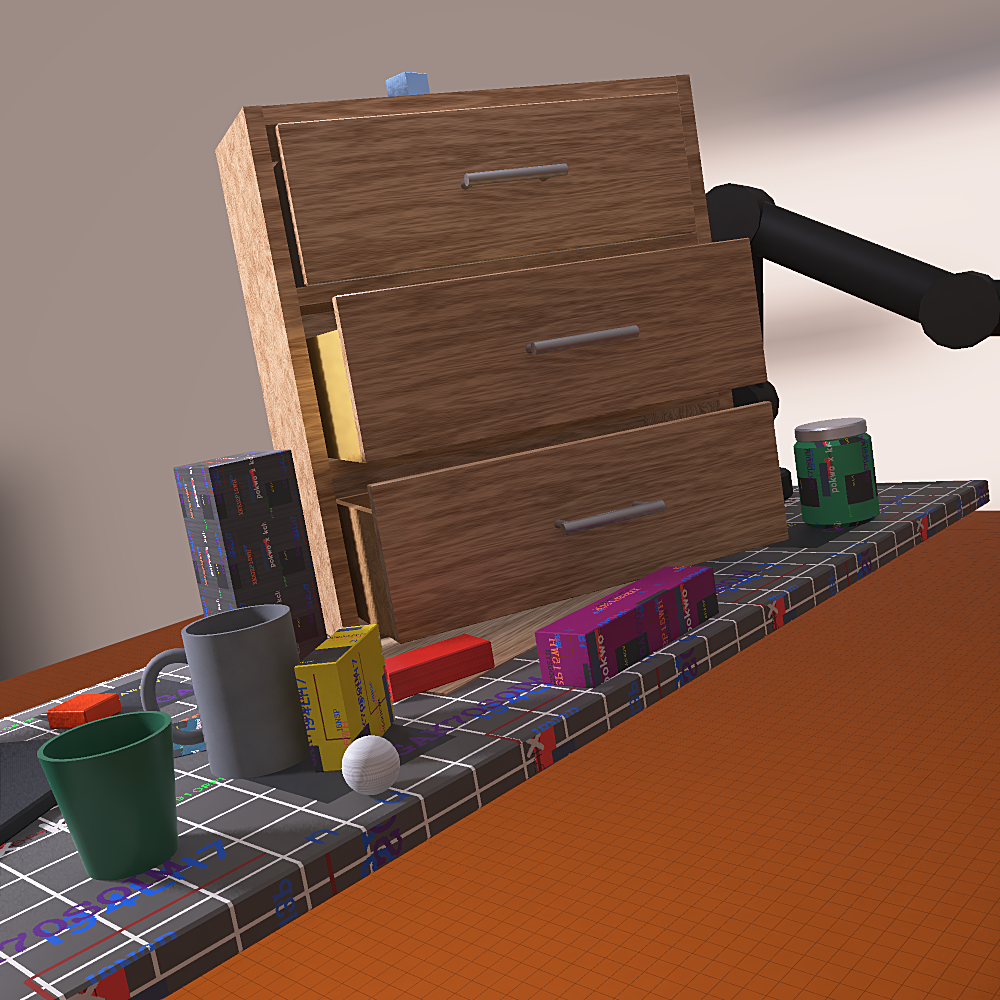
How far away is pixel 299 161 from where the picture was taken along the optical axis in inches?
37.37

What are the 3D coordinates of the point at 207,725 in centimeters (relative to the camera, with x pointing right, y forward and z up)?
(-19.7, 72.9, -15.2)

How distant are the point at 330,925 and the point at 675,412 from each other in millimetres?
1598

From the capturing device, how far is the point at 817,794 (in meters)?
2.561

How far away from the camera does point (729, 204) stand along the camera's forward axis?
1.312 meters

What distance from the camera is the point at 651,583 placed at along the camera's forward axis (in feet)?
2.942

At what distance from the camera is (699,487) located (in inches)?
40.52

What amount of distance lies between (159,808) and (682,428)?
1.959 ft

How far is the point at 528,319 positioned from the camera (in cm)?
95.1

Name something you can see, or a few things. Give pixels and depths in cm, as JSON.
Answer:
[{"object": "box", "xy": [344, 693], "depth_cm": 70.3}, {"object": "jar", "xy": [836, 473], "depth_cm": 115.8}]

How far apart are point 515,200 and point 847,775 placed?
2.042 m

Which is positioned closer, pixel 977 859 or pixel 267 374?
pixel 267 374

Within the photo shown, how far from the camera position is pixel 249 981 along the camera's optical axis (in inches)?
85.29

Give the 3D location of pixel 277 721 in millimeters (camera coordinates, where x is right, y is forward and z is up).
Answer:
(-149, 725, -148)

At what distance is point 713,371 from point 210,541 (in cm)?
48.7

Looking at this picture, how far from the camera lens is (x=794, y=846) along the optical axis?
7.673 ft

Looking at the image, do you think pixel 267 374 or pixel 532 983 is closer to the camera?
pixel 267 374
